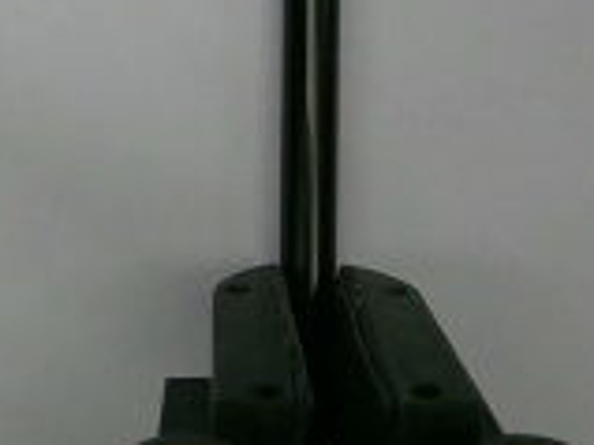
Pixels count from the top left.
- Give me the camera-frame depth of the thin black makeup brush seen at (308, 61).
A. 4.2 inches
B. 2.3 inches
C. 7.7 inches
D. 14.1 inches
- A
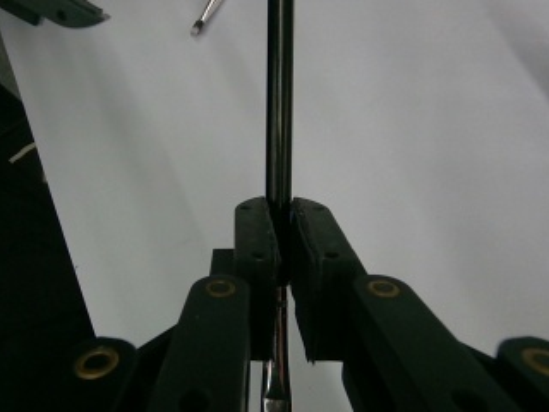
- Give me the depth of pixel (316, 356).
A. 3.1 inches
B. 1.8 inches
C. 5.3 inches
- A
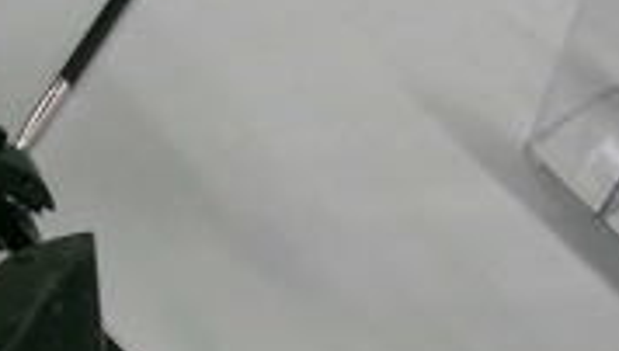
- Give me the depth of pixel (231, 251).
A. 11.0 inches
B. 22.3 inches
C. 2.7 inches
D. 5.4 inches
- A
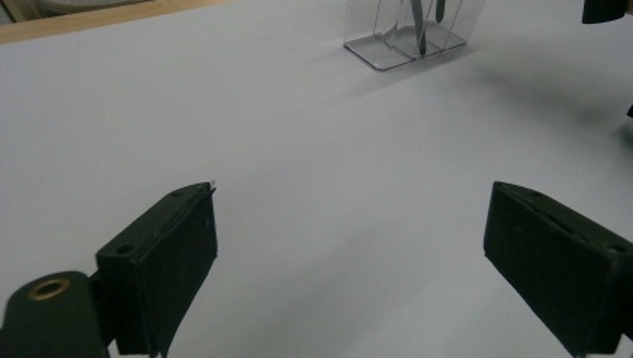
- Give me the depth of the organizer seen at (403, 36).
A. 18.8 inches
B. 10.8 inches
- B
